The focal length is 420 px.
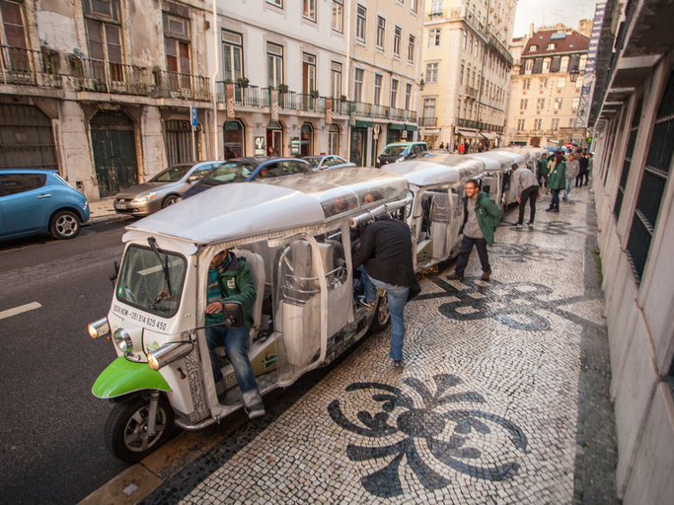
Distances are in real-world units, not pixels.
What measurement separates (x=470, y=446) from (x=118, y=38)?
734 inches

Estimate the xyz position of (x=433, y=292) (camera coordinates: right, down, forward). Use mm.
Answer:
(1630, 673, 7082)

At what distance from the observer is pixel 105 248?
9.56m

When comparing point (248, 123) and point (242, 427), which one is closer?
point (242, 427)

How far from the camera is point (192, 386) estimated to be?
3.34m

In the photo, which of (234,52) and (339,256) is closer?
(339,256)

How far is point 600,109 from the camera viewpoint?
15.0m

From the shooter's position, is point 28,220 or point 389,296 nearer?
point 389,296

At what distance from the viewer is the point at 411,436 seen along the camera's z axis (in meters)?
3.63

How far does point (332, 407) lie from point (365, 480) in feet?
3.03

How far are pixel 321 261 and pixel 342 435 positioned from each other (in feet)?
5.02

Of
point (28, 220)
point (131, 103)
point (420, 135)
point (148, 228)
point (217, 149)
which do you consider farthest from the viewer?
point (420, 135)

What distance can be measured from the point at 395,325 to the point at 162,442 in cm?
249

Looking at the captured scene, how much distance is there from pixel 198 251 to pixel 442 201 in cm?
550

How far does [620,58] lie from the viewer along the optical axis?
6.29m

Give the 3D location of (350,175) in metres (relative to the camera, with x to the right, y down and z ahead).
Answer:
(0.19, -1.04, 5.68)

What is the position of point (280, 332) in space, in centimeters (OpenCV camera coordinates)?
(-52, 74, 393)

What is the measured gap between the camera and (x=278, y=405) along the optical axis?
13.4 feet

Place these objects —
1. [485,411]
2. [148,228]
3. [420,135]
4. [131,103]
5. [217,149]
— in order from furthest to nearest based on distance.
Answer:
1. [420,135]
2. [217,149]
3. [131,103]
4. [485,411]
5. [148,228]

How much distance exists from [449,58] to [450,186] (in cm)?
4225

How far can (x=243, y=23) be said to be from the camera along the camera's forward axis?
20.2m

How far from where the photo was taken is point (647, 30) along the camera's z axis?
412 centimetres

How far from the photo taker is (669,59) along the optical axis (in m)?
4.80
